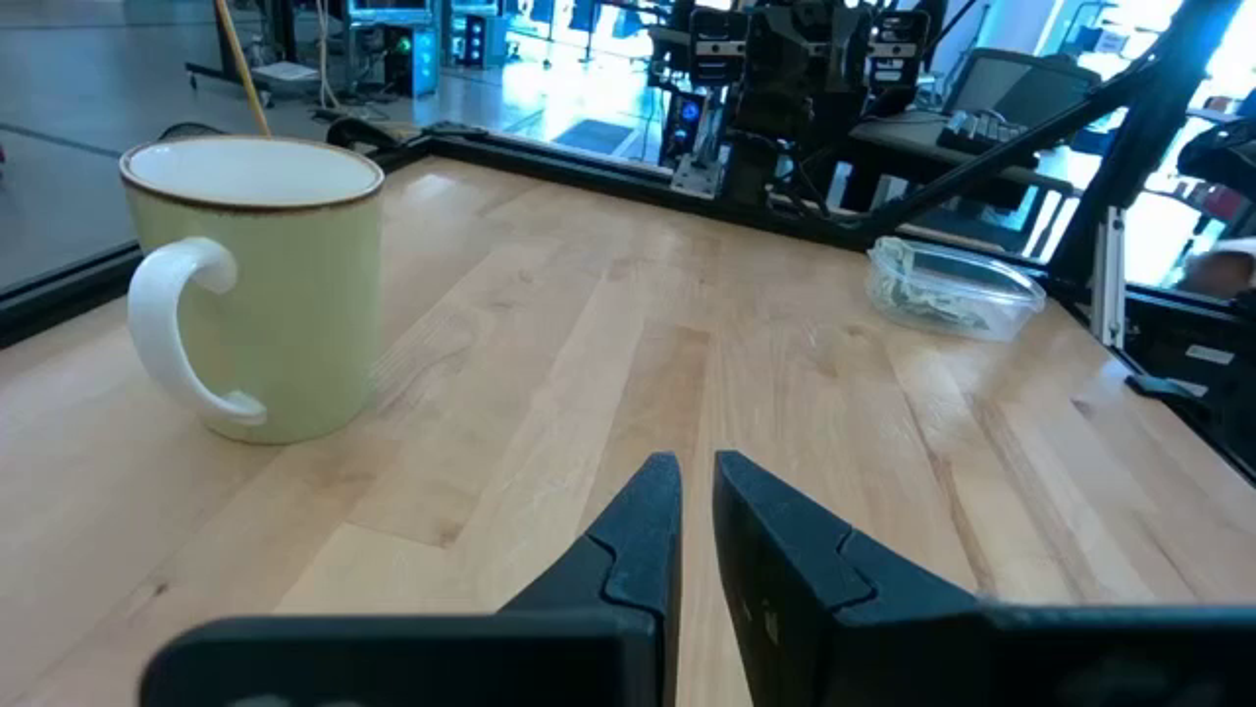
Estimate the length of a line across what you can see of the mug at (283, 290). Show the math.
Actual size: about 9.7 cm
Edge pixels: (129, 285), (376, 294)
Size in the image = sqrt((376 - 129)^2 + (294 - 285)^2) = 247 px
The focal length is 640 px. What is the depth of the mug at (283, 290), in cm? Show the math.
Distance = focal length * actual size / size in the image = 640 * 9.7 / 247 = 25.1 cm
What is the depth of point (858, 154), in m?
1.174
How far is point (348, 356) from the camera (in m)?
0.300
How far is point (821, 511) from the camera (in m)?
0.081
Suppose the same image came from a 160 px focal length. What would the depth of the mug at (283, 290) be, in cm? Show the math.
Distance = focal length * actual size / size in the image = 160 * 9.7 / 247 = 6.3 cm
